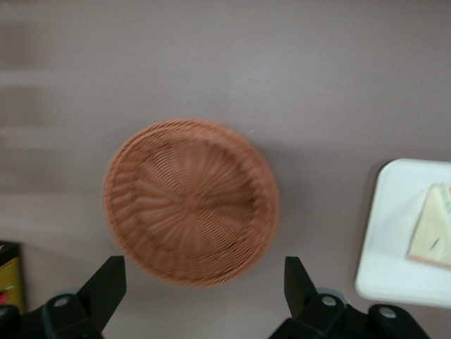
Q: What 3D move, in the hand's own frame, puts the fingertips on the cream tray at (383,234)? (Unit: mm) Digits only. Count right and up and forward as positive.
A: 296, -110, 311
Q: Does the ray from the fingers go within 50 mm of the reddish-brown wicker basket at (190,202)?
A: no
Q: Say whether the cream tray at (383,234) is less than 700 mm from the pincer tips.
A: yes
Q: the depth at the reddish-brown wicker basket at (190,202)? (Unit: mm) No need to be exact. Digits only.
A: 490
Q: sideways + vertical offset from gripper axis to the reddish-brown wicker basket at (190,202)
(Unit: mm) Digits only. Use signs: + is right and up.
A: -52, -54
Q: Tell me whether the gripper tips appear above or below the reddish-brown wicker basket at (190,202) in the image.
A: below
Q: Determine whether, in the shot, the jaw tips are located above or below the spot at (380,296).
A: above
